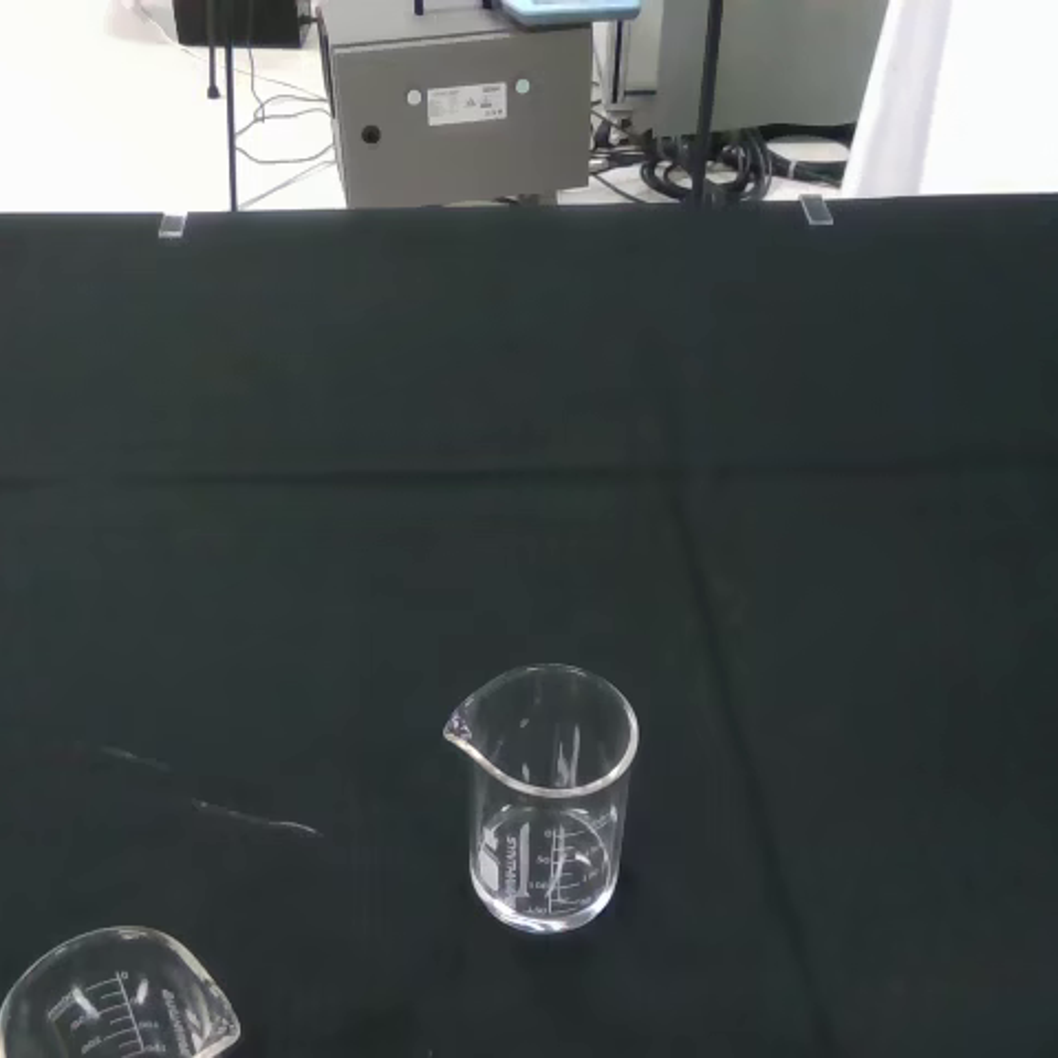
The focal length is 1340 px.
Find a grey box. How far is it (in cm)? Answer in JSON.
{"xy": [389, 56], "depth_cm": 218.9}
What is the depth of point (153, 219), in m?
1.046
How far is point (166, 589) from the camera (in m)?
0.729
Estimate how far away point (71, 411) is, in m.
0.854
